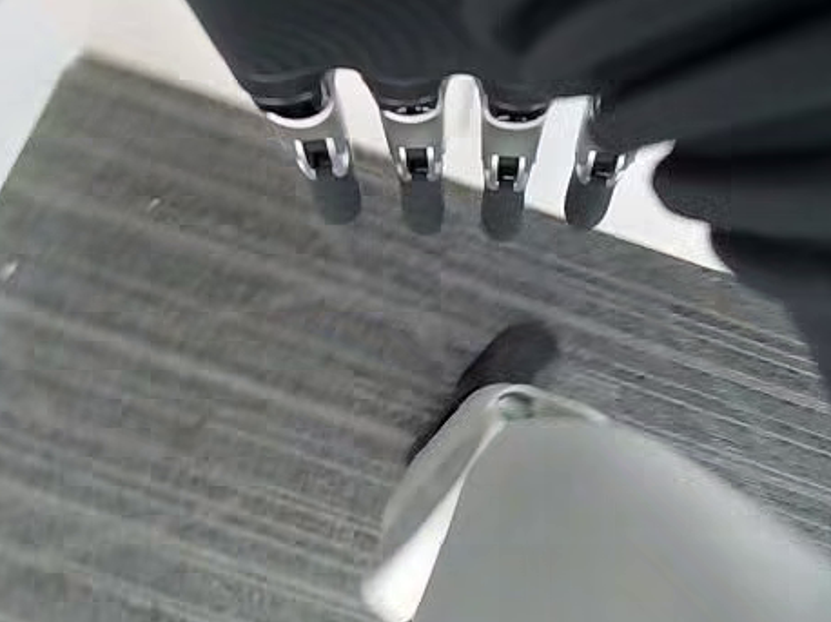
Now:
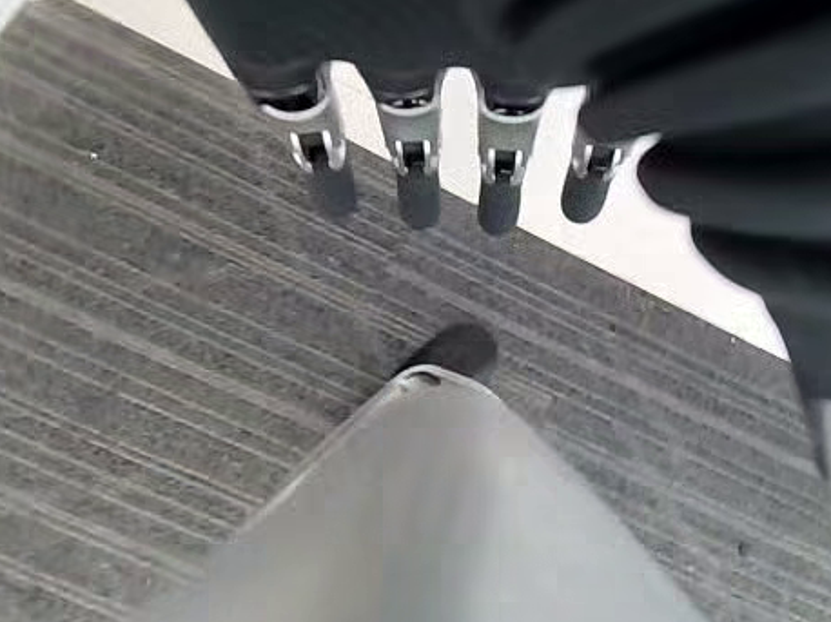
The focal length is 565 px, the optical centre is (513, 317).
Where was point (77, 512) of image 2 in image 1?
[183, 536]
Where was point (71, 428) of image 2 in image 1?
[170, 461]
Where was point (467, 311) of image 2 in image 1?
[523, 309]
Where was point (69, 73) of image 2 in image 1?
[121, 124]
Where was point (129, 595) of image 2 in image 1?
[241, 610]
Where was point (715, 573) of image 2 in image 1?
hidden
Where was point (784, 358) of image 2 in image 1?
out of view
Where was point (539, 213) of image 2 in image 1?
hidden
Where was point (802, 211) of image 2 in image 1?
on the gripper
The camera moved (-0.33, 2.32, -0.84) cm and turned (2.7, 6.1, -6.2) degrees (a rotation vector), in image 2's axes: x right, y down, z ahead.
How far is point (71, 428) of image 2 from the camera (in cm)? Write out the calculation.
In image 1: (170, 461)
Lens distortion: small
Corrected for the turn = (170, 461) rotated by (-2.7, -6.1, 6.2) degrees = (60, 457)
Parallax in y = 457 - 428 = 29 px
Pixels from centre = 457 - 317 = 140 px
Depth = (focal length × move down - pixels from centre × move ahead) / parallax = (565 × 2.32 - 140 × (-0.84)) / 29 = (1310.8 - (-117.6)) / 29 = 1428.4 / 29 = 49.3 cm
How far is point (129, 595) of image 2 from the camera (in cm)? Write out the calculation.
In image 1: (241, 610)
Lens distortion: small
Corrected for the turn = (241, 610) rotated by (-2.7, -6.1, 6.2) degrees = (119, 627)
Parallax in y = 627 - 595 = 32 px
Pixels from centre = 627 - 317 = 310 px
Depth = (focal length × move down - pixels from centre × move ahead) / parallax = (565 × 2.32 - 310 × (-0.84)) / 32 = (1310.8 - (-260.4)) / 32 = 1571.2 / 32 = 49.1 cm
